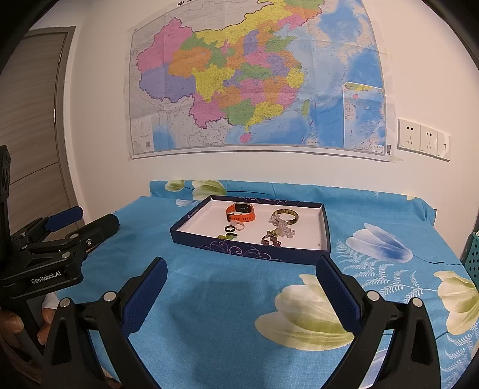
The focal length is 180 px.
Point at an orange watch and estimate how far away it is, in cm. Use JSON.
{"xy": [238, 207], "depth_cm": 45.3}
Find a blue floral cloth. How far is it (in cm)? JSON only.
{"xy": [230, 322], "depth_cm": 19.2}
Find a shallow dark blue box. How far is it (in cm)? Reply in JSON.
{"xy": [316, 237], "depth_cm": 34.0}
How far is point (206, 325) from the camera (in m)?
0.187
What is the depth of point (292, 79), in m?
0.384
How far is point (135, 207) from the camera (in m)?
0.532
